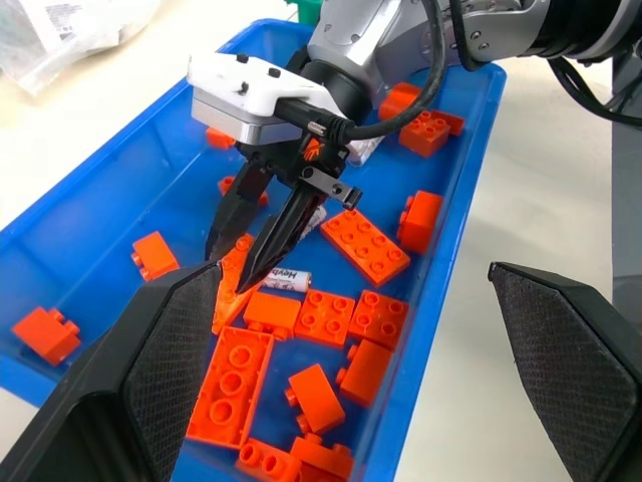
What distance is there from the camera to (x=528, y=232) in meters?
0.286

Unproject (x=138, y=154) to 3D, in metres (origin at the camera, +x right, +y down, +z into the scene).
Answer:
(-0.127, -0.063, 0.277)

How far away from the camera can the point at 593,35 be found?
215 millimetres

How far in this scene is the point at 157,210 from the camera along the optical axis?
297 mm

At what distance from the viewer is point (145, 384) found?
0.062m

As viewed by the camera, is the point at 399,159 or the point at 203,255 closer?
the point at 203,255

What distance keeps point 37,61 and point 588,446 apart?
505mm

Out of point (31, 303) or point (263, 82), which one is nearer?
point (263, 82)

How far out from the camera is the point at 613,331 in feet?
0.212

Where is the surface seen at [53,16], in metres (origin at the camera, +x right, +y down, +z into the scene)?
(-0.269, -0.231, 0.394)

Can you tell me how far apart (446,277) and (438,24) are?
0.380 ft

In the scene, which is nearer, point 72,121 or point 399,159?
point 399,159

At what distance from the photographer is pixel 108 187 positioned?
0.858 feet

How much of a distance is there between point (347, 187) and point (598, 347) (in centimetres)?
15.4

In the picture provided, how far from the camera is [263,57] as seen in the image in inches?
15.06

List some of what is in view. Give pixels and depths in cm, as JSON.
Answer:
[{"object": "battery", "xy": [288, 278], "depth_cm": 24.9}]

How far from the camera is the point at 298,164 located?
0.213 metres
